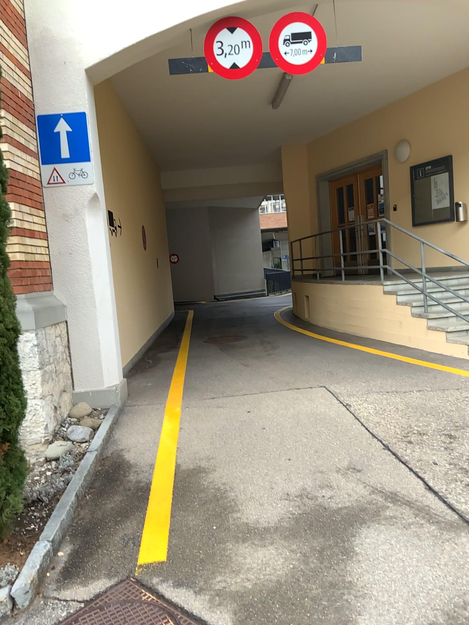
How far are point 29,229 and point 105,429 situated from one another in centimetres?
190

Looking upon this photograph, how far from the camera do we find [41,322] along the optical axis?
15.7 feet

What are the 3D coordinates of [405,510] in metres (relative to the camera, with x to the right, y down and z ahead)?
(0.99, 1.18, 2.99)

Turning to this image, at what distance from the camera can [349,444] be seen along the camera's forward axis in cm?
401

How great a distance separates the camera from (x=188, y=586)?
8.25ft

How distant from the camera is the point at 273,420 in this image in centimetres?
467

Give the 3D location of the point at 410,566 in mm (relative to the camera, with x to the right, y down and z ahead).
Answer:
(850, 1254, 2498)

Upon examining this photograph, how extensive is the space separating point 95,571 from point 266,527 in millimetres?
951

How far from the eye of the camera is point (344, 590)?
2.38 meters

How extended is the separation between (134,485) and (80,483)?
0.38 meters

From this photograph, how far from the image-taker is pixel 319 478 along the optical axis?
350 centimetres

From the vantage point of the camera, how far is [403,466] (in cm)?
355

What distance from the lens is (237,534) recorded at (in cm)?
292

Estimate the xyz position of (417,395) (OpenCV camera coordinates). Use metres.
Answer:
(1.75, 0.85, 4.93)

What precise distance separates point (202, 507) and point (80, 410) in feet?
7.02

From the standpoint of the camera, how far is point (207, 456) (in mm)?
4012

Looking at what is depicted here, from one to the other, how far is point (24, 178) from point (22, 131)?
1.26ft
